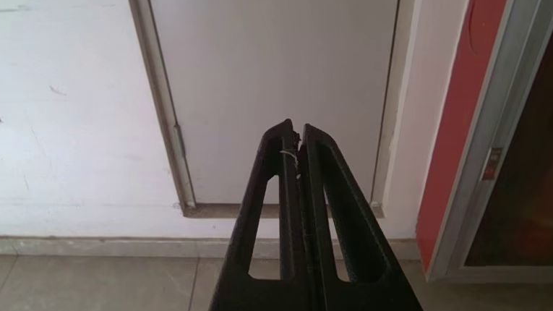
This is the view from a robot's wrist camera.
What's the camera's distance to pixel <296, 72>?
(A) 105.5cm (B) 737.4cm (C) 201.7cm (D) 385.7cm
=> A
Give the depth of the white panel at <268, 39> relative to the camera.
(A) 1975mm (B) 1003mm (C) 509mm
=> B
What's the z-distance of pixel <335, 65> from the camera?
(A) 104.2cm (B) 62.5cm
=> A
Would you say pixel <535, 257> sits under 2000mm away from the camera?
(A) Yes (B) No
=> A
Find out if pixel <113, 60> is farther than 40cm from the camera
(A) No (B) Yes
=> B
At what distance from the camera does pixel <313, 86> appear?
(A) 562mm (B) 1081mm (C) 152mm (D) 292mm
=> B
